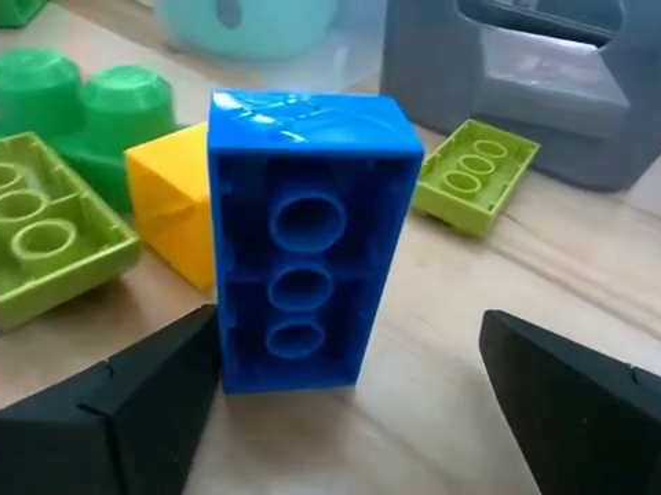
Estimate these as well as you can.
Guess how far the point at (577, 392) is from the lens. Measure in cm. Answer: 7.5 cm
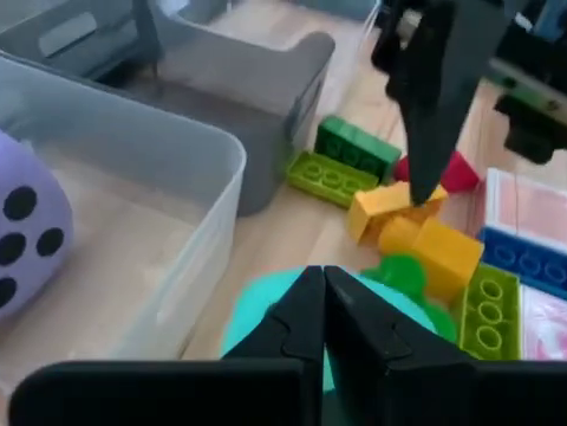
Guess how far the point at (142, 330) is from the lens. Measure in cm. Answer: 14.1 cm
